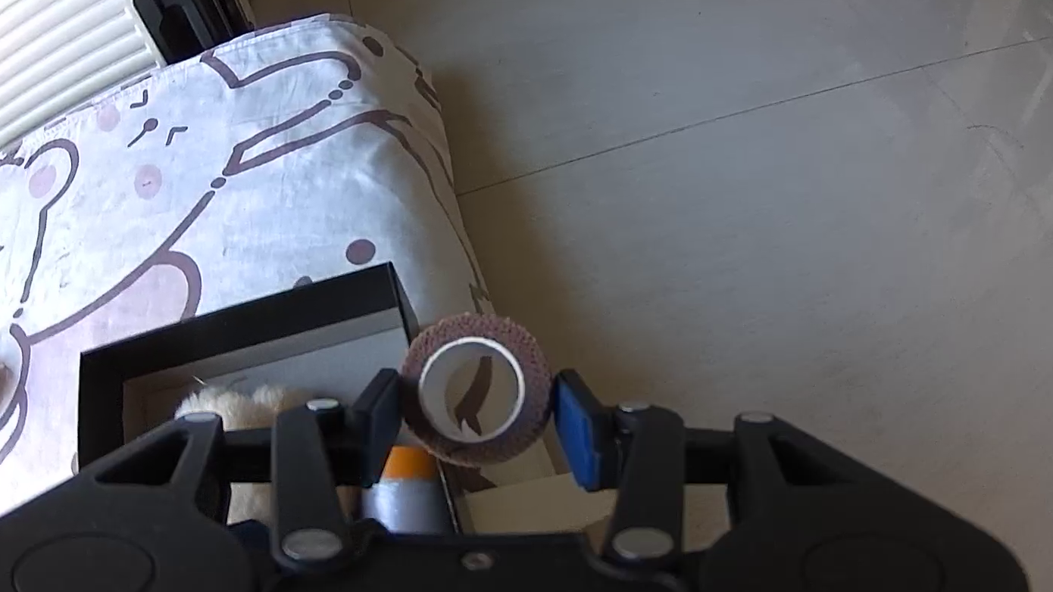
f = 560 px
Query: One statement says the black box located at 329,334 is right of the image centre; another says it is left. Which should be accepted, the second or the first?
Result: The second
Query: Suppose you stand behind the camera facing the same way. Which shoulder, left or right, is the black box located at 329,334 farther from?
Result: Right
